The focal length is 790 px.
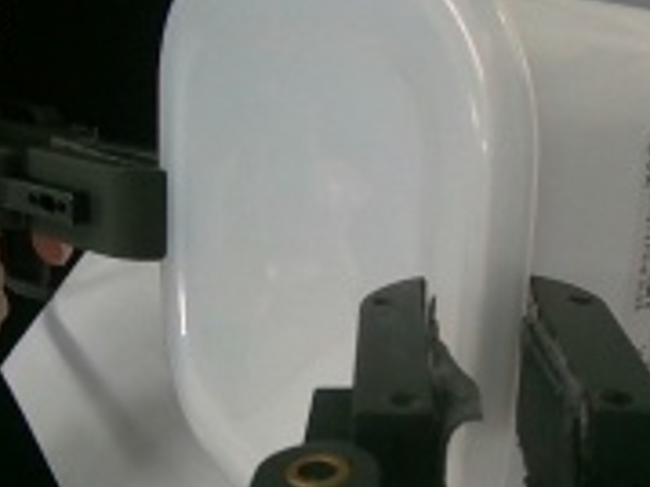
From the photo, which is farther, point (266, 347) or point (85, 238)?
point (85, 238)

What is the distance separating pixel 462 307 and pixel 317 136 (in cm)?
6.4

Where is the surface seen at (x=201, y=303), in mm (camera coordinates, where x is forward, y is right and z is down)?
(201, -30, 15)

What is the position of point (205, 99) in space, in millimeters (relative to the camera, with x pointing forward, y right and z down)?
(192, -27, -33)

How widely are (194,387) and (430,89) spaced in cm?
12.1

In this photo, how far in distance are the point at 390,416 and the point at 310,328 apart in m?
0.092

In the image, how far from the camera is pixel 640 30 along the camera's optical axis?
0.439 ft

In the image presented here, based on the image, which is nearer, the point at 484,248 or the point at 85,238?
the point at 484,248

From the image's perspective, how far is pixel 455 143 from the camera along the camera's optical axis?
0.101 metres

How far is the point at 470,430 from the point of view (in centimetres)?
9.7

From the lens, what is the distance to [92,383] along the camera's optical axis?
1.401ft

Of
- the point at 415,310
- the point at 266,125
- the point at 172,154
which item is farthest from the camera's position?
the point at 172,154

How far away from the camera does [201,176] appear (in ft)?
0.648

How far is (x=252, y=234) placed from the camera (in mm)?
181

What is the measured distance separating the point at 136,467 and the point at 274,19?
0.812 feet

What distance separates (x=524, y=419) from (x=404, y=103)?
0.050 meters

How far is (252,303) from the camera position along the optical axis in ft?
0.598

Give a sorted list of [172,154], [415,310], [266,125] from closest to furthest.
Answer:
[415,310]
[266,125]
[172,154]

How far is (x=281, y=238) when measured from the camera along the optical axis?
6.78 inches

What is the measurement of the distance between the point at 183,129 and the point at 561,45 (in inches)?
4.35

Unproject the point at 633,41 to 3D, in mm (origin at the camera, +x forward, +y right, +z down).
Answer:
(129, 52, -34)

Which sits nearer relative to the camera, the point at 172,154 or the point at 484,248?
the point at 484,248

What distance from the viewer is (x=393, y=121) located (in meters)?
0.122
